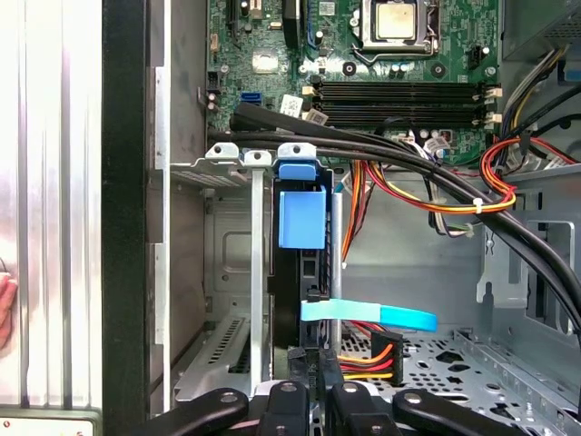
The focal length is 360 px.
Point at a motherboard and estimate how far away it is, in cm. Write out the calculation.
Position in the image: (359, 63)
Edges: (208, 82), (497, 82)
Apparent span = 497 − 208 = 289 px
Physical span ≈ 24.3 cm
Distance = focal length × physical span / apparent span = 360 × 24.3 / 289 = 30.3 cm
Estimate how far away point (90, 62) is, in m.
0.320
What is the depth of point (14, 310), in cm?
32.8
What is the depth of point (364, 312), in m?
0.156
